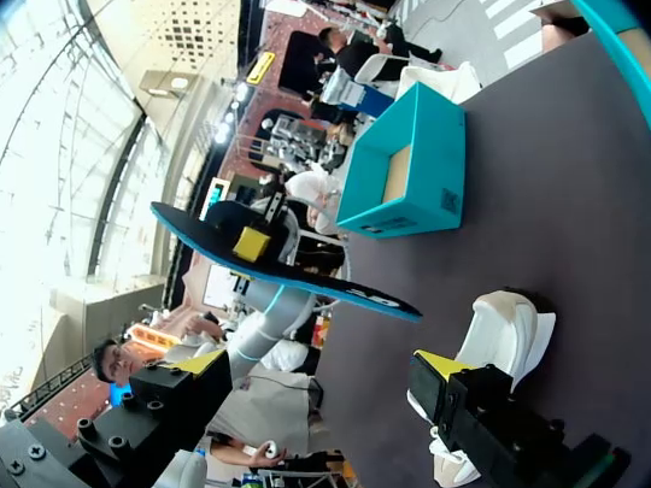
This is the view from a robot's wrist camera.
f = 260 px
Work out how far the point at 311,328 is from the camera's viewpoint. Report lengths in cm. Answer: 236.2 centimeters
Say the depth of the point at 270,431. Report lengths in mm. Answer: 790 millimeters
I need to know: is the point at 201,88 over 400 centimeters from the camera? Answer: yes
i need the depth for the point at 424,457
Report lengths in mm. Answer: 305 millimeters
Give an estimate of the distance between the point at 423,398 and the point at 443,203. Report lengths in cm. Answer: 40.5 centimeters
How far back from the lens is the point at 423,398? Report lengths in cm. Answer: 8.9 centimeters
